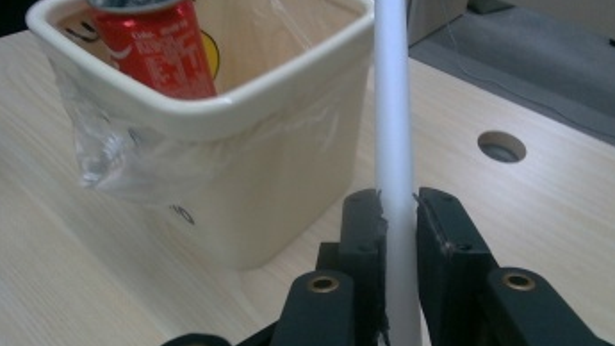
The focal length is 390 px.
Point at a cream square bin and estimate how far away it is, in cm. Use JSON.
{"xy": [225, 104], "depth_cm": 16.9}
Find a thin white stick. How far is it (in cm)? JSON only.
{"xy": [393, 120], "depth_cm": 11.2}
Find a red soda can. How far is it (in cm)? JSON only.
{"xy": [152, 40], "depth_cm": 21.8}
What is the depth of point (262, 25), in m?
0.314
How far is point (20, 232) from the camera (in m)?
0.286
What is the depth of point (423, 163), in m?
0.366
